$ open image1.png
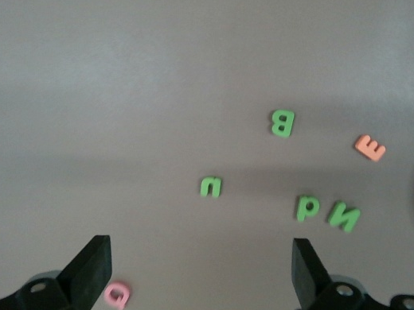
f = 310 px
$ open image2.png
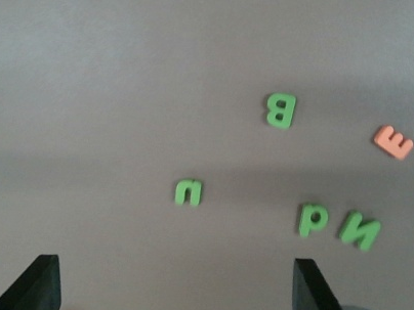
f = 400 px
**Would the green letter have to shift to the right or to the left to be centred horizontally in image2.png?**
Left.

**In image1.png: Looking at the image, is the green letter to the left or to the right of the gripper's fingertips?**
Right.

